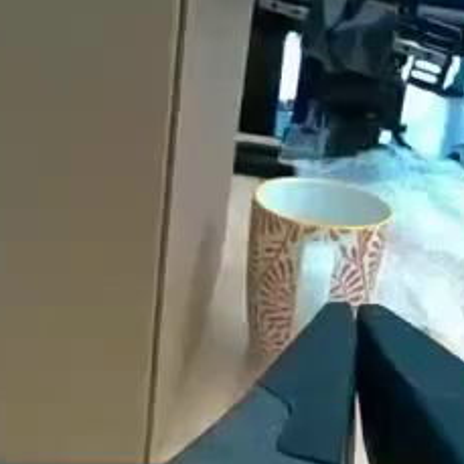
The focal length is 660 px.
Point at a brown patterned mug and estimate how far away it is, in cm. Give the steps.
Position in the image: (319, 227)
Edges: (247, 266), (377, 274)
Apparent size = √((377 - 247)² + (274 - 266)²) = 130 px
Real size ≈ 7.1 cm
Depth = focal length · real size / apparent size = 660 · 7.1 / 130 = 36.0 cm
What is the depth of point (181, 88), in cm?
20.6
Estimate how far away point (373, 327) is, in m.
0.095
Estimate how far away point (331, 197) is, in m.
0.383
